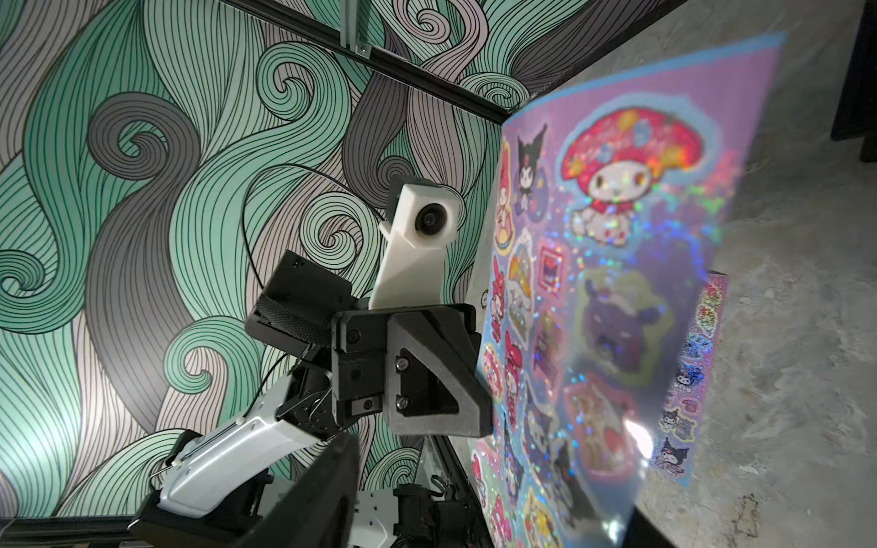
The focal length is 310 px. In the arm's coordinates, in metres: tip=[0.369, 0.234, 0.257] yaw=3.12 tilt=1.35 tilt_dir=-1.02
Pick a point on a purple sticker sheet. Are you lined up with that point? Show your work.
Purple sticker sheet: pixel (686, 396)
Where the gripper would land if it went straight down: (516, 448)
Offset right in the image ~ -0.079 m, after correcting for the viewing angle (in raw pixels, the point is right of the landing spot)
Offset up in the image ~ 0.039 m
Image right, in the arm's axes = (cos(yaw), sin(yaw)) = (cos(3.12), sin(3.12)) = (-1.000, 0.022)
Image up, in the arm's axes = (-sin(yaw), cos(yaw)) = (-0.022, -1.000)
Move = offset right * image right + offset up * image up = -0.079 * (-1.000, 0.022) + 0.039 * (-0.022, -1.000) = (0.078, -0.041) m
Goal = tip + move = (0.369, 0.234) + (0.078, -0.041) = (0.447, 0.193) m
Distance to move = sqrt(0.078**2 + (-0.041)**2) = 0.088 m
Lined up (within 0.02 m)? 0.088 >= 0.02, so no
